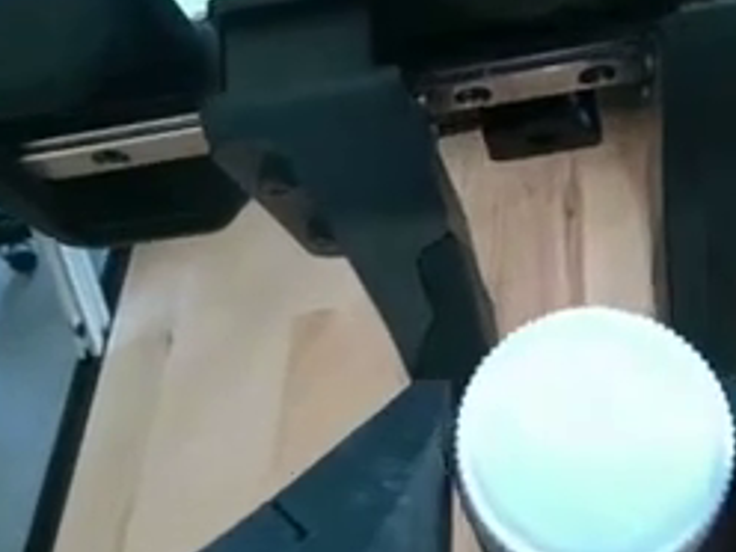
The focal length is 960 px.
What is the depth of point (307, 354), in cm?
53.0
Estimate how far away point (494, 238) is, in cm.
52.1
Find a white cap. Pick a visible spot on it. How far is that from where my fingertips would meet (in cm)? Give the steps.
Where the fingertips would meet: pixel (596, 412), depth ≈ 10.9 cm
White cap: pixel (595, 443), depth ≈ 8.8 cm
Ahead = object depth - fingertip depth = 8.8 - 10.9 = -2.1 cm
Right of the fingertips ≈ -0.2 cm
Down from the fingertips ≈ -0.1 cm
Total distance = √(ahead² + right² + down²) = √((-2.1)² + (-0.2)² + (-0.1)²) = 2.1 cm
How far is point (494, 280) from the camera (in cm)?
50.8
